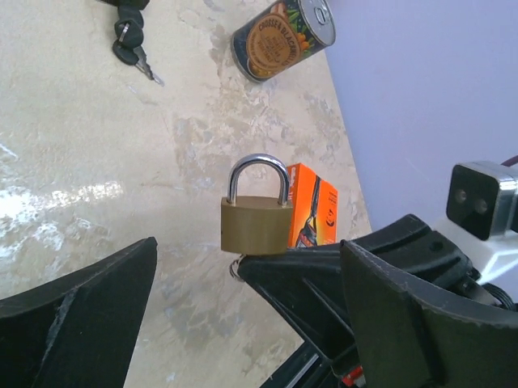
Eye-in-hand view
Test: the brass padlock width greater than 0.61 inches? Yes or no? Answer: yes
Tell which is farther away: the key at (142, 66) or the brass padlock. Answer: the key
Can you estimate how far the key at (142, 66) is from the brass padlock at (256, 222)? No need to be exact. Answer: ~9 inches
